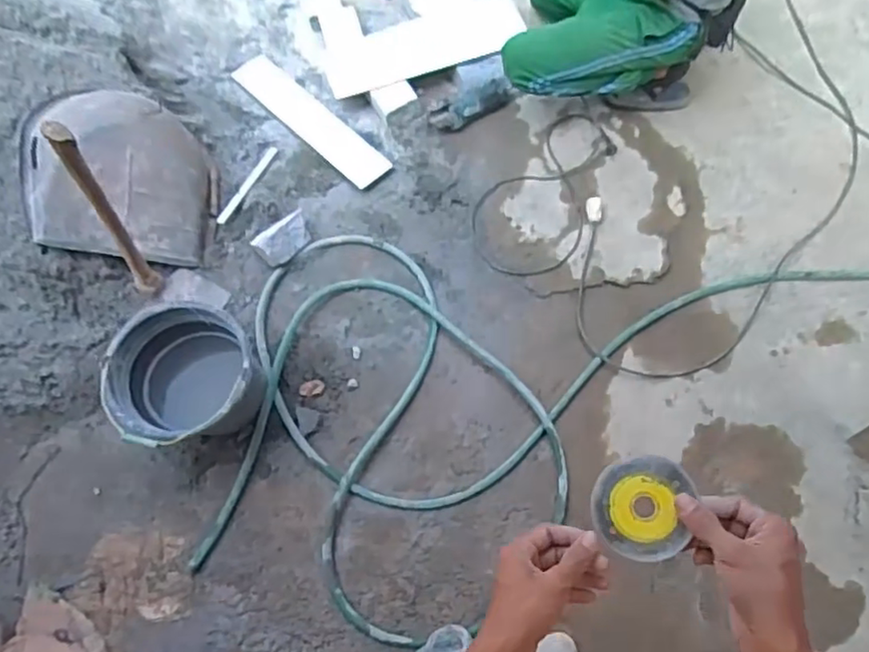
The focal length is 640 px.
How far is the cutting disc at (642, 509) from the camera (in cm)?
56.2
